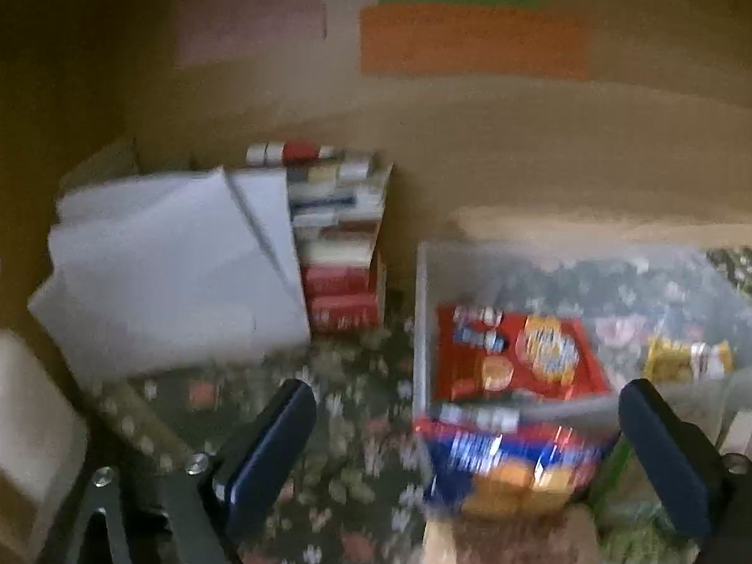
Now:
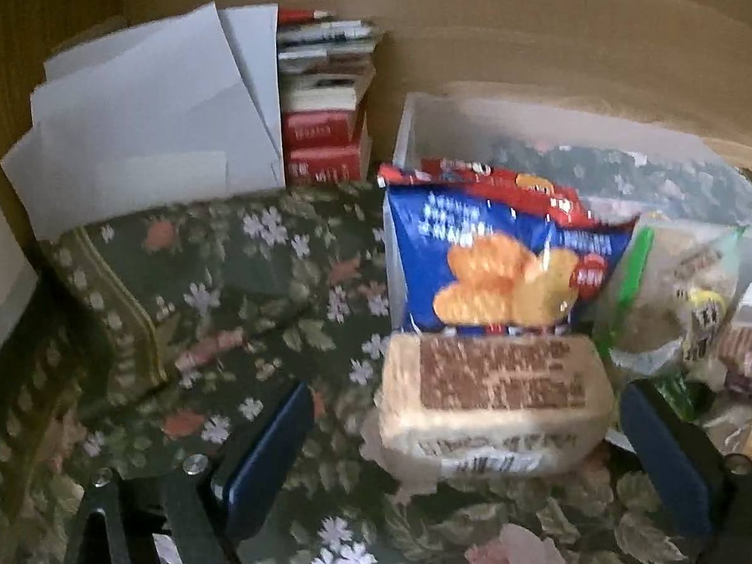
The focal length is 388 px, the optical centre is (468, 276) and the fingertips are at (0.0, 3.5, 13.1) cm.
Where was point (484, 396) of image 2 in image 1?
out of view
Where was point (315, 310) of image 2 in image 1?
[354, 462]
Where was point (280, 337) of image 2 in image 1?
[327, 489]
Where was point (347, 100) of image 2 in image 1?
[362, 256]
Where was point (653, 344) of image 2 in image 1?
[641, 496]
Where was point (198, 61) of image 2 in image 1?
[215, 227]
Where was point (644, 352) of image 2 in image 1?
[635, 502]
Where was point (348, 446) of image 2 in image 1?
out of view
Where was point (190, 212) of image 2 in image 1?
[227, 375]
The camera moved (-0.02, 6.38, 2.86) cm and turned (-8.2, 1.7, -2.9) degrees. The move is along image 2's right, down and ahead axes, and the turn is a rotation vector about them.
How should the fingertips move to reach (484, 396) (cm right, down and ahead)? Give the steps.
Match in image 1: out of view, so can't triangulate
Depth by eye: about 11.0 cm
Right of the camera = (x - centre x) * depth / focal length = (484 - 468) * 11.0 / 388 = 0.5 cm
Down from the camera = (y - centre y) * depth / focal length = (396 - 276) * 11.0 / 388 = 3.4 cm
From the fingertips = (right, down, depth) - fingertips = (0.5, 3.4, 11.0) - (0.0, 3.5, 13.1) = (0.5, -0.1, -2.1) cm
Between the fingers? yes
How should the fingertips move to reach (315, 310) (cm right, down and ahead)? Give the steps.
Match in image 1: (354, 462)
Lens distortion: too large to triangulate
Depth by eye: about 20.0 cm
Right of the camera: about -8.3 cm
Down from the camera: about 1.9 cm
From the fingertips = (right, down, depth) - fingertips = (-8.3, 1.9, 20.0) - (0.0, 3.5, 13.1) = (-8.3, -1.6, 6.9) cm
Between the fingers? no
